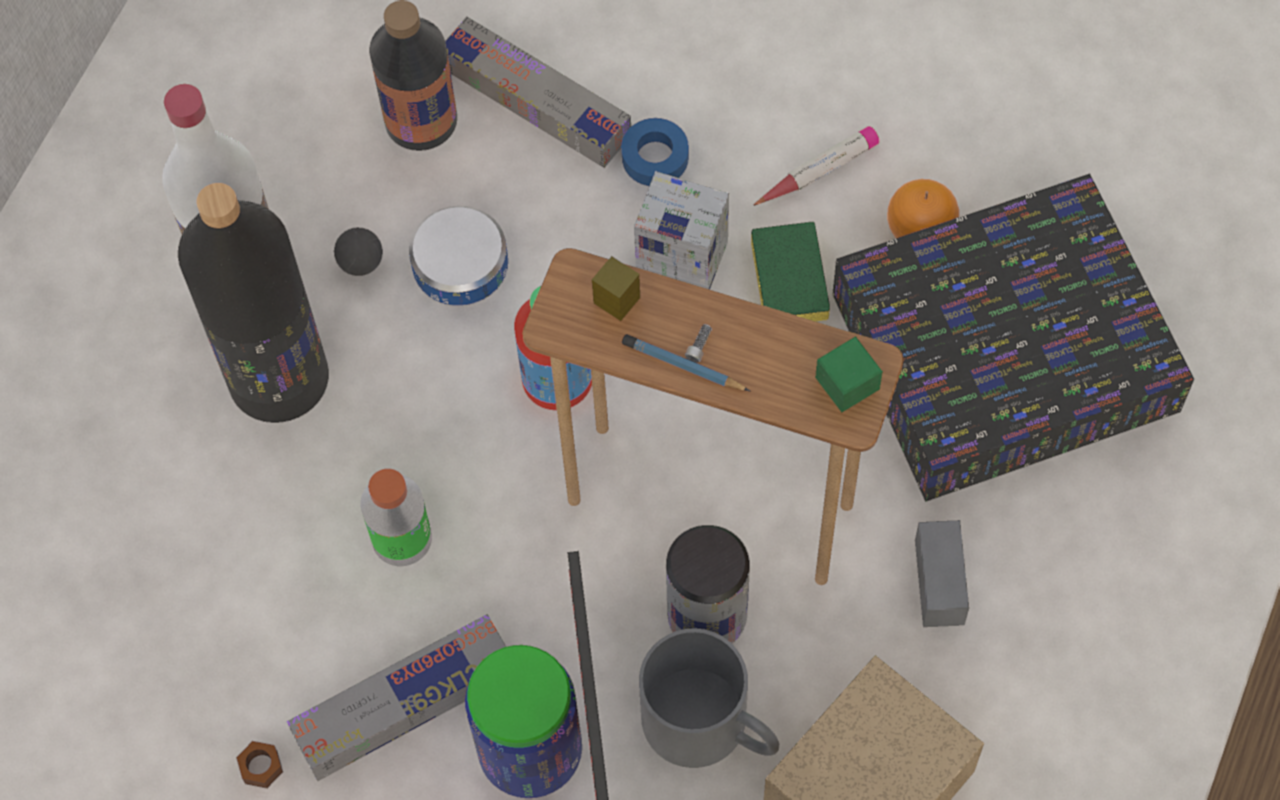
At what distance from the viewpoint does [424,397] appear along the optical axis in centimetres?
218.0

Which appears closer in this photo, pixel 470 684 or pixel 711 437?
pixel 470 684

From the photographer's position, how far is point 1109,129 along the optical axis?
2277mm

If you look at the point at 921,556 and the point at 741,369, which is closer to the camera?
the point at 741,369

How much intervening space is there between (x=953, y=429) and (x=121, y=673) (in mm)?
712

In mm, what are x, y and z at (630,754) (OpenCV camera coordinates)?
(-8, 286, 2043)

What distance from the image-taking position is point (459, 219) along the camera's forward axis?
7.257 feet

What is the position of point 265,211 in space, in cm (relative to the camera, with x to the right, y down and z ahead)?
(-29.2, -14.7, 197.7)

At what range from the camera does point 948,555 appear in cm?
206.4

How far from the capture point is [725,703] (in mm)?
2055

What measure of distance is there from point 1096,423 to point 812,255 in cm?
28.8

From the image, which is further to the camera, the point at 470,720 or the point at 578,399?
the point at 578,399

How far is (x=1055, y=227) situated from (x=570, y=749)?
24.18 inches

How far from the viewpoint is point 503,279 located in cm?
222.0

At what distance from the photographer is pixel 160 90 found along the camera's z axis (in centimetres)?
231.5

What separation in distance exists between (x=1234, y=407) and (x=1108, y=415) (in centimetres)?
13.2

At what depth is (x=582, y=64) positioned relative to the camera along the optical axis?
7.602 feet
